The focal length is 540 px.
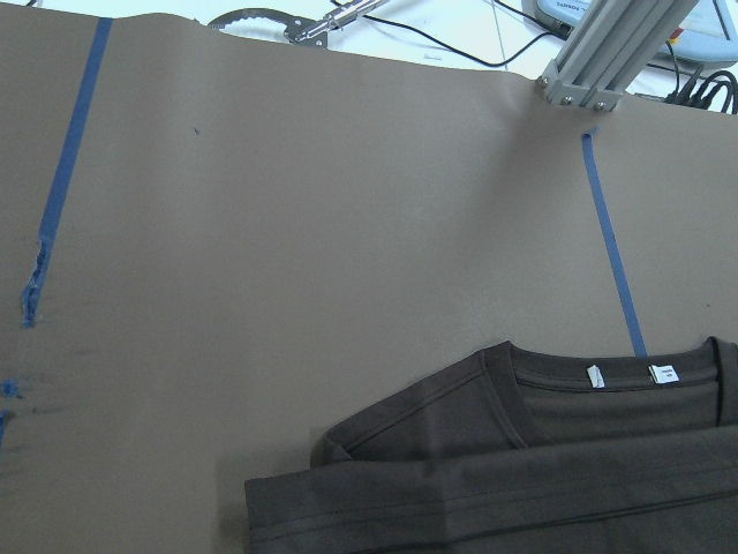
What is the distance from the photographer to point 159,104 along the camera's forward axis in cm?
39.0

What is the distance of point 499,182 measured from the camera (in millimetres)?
427

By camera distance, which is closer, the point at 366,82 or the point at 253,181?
the point at 253,181

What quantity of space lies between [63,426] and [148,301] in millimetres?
81

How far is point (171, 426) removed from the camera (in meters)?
0.297

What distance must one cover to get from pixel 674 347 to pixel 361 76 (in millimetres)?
322

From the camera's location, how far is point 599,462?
339 mm

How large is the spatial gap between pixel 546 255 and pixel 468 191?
0.251ft

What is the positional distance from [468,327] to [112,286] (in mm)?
228

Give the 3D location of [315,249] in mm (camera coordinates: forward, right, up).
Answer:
(365, -37, 21)

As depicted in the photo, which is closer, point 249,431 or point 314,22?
point 249,431

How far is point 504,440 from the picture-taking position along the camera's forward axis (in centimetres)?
33.2

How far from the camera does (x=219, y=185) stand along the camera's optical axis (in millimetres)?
371

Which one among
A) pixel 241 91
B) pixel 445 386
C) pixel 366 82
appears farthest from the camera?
pixel 366 82

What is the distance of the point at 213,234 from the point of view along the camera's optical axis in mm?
354

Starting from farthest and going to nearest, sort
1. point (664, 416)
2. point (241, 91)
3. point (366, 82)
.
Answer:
point (366, 82)
point (241, 91)
point (664, 416)

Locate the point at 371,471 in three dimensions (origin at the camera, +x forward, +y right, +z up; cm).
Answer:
(30.6, 0.1, -10.9)

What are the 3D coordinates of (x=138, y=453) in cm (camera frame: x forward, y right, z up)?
(28.7, -12.4, -9.3)

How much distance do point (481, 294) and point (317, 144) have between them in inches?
6.51

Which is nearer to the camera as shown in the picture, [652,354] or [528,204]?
[652,354]

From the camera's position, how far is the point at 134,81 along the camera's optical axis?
39.4 cm

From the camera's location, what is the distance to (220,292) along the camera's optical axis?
33.7 cm

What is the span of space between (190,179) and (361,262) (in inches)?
5.12
